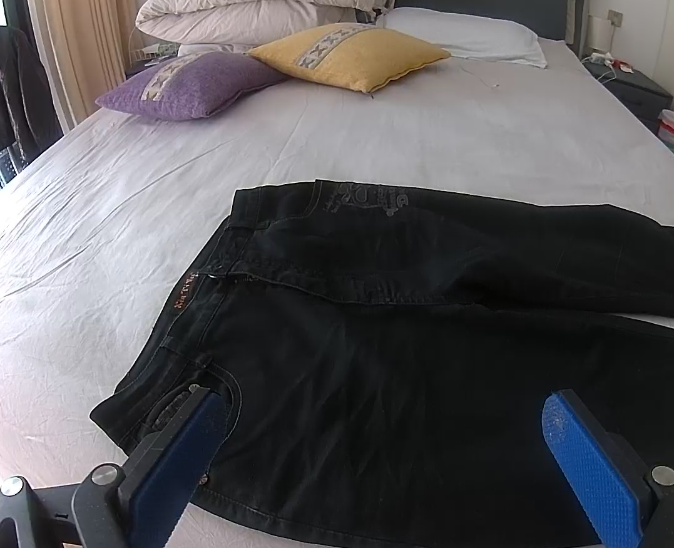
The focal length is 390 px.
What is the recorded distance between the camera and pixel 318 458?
0.32m

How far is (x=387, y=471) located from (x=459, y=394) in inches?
4.18

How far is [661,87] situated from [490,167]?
2.02 metres

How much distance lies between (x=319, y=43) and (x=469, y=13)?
1200 mm

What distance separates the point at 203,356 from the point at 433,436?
26.9 centimetres

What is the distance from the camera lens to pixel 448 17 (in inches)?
60.18

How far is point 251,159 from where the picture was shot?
75.3 cm

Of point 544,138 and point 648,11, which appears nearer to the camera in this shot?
point 544,138

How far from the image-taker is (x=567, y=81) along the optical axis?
114.6cm

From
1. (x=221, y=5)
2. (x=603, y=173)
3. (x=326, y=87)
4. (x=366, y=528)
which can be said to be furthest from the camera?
(x=221, y=5)

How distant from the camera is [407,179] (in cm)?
65.3

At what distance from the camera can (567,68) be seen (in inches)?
51.60

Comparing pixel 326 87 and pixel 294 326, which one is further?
pixel 326 87

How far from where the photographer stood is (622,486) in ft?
0.18

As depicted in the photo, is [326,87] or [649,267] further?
[326,87]

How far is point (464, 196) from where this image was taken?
1.943 feet

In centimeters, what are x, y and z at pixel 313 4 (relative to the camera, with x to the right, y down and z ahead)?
(-14.0, -114.7, 135.6)

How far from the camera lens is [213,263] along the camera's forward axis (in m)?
0.53

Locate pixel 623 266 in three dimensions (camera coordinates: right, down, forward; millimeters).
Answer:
(410, -14, 444)

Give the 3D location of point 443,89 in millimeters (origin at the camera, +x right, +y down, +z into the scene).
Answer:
(295, -541, 1002)

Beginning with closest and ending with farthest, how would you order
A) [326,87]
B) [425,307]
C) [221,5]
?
[425,307], [326,87], [221,5]

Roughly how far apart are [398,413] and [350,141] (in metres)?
0.59

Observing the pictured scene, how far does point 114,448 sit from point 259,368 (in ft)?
0.66
